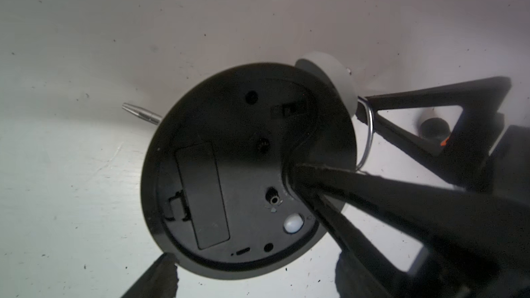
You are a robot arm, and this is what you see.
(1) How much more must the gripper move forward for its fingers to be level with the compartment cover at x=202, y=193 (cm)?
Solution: 2 cm from the fingertips.
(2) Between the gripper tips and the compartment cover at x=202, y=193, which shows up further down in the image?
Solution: The gripper tips are further down in the image.
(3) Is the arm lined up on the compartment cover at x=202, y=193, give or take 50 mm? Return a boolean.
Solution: true
